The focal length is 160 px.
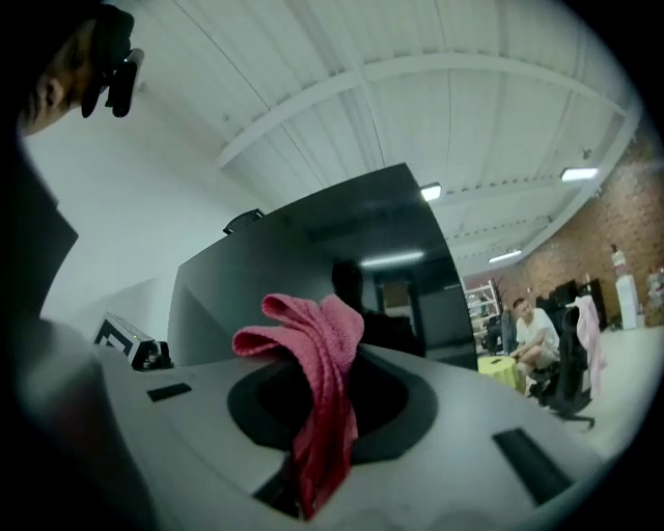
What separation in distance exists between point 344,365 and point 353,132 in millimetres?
1658

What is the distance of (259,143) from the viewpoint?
1193 millimetres

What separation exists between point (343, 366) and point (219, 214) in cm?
159.1

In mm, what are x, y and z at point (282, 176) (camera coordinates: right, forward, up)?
(-567, 1590, 981)

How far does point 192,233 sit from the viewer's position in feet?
3.105

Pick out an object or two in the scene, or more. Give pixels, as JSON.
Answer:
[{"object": "screen", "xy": [310, 233]}, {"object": "cloth", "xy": [317, 372]}]

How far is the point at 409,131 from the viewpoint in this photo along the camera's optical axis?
3.658 ft

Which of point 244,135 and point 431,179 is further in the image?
point 431,179

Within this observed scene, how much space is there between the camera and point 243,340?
0.089 meters

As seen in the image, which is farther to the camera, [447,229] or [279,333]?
[447,229]

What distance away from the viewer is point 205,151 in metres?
1.045

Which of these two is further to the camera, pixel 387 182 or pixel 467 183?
pixel 467 183

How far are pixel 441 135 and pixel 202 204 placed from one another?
7.488 feet

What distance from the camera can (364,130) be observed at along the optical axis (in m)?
1.140

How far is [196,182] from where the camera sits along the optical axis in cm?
98.1

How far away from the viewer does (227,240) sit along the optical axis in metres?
0.553

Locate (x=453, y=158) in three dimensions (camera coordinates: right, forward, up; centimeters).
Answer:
(136.2, 130.7, 119.4)

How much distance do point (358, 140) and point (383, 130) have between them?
9.83 inches
